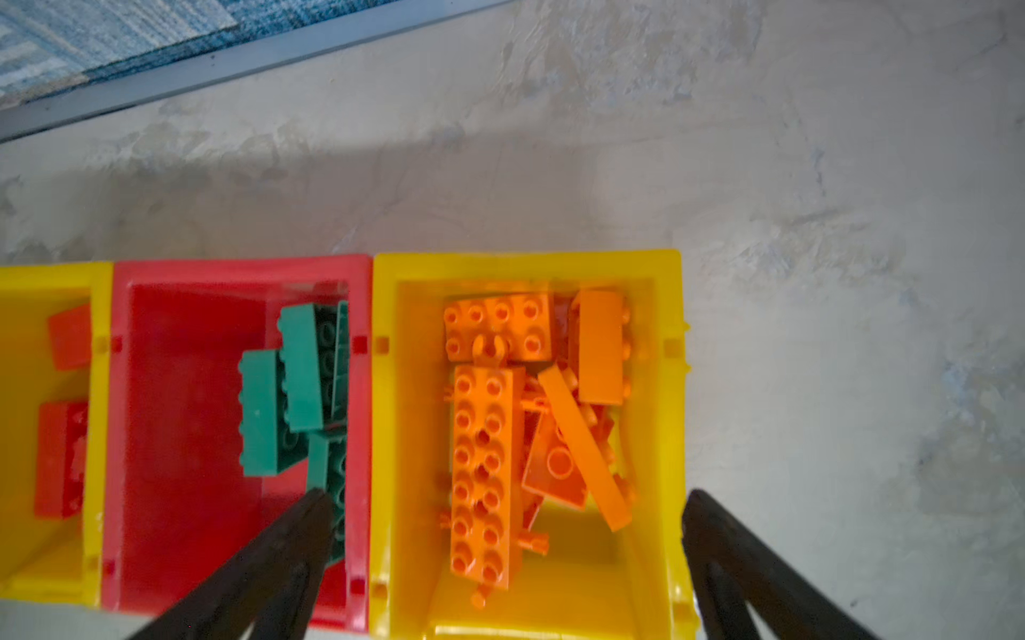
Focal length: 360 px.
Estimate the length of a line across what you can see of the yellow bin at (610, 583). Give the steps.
True span: about 11.7 cm
Edge pixels: (372, 445), (683, 445)
Span in pixels = 683 - 372 = 311 px
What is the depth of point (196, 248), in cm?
24.1
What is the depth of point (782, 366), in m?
0.199
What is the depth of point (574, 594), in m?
0.182
